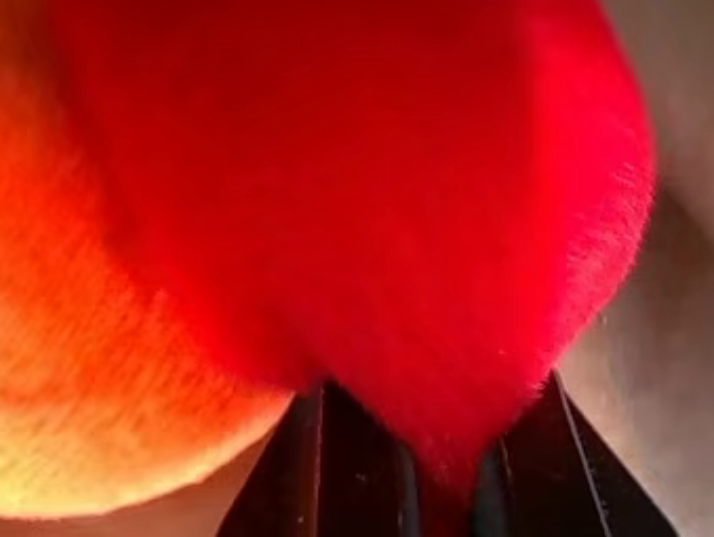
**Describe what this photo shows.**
A fuzzy, bright red object fills most of the view, very close to the camera, and its lower end narrows between two black gripper fingers. To the left is a rounded, fuzzy orange shape that fades to pale yellow at its lower edge. The background is a blurry mix of grey and brown.

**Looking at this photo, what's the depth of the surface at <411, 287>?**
Approximately 6.9cm.

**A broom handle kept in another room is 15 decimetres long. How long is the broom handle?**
The broom handle is 15 decimetres long.

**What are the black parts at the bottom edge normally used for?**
Gripping and holding objects

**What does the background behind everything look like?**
A blurry, plain grey-brown surface

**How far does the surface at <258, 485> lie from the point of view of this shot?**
Approximately 6.6cm.

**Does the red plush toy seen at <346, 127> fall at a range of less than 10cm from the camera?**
Yes.

